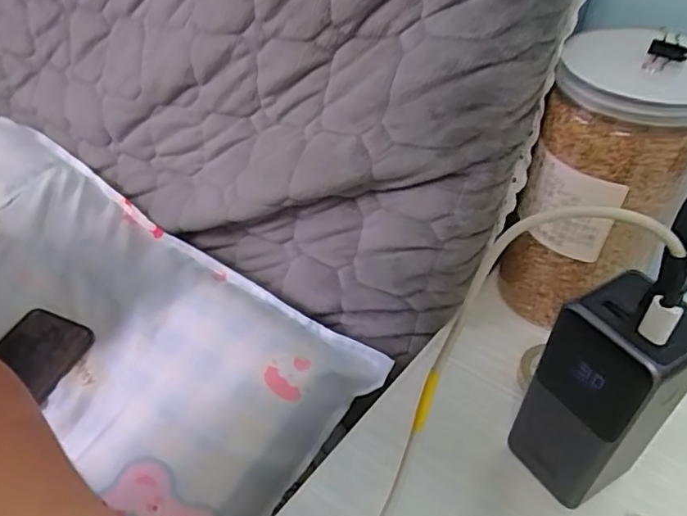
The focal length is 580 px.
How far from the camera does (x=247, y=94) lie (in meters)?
0.46

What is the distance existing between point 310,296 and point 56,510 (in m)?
0.30

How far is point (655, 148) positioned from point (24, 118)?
2.156 feet

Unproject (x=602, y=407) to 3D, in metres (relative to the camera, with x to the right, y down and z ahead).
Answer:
(0.121, 0.071, 0.273)

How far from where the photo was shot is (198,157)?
53.0 centimetres

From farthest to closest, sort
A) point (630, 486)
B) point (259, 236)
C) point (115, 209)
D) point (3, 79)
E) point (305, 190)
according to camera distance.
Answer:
point (3, 79)
point (115, 209)
point (259, 236)
point (305, 190)
point (630, 486)

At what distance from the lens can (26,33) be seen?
24.38 inches

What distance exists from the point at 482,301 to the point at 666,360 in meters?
0.21

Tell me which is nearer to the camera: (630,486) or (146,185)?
(630,486)

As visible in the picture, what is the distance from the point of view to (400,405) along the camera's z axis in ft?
1.24

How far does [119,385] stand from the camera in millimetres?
430

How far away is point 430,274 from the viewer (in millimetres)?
413

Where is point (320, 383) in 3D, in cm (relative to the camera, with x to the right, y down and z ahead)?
(-1.7, 9.2, 41.7)

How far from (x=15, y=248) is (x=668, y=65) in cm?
55.0

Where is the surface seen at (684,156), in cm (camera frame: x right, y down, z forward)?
(18.5, -5.4, 32.8)

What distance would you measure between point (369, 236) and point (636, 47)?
0.20m

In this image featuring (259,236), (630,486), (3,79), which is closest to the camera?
(630,486)

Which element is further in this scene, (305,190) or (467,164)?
(305,190)

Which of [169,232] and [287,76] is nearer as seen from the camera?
[287,76]

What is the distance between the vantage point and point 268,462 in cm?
38.9

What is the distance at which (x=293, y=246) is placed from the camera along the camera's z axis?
49.3 centimetres

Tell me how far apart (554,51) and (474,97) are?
5.1 cm

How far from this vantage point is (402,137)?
1.221ft
